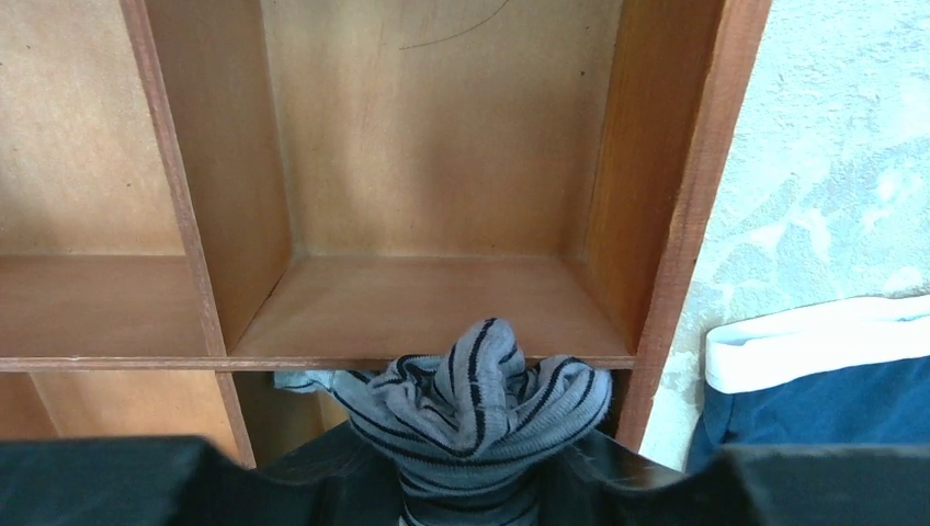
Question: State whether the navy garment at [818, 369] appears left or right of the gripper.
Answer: right

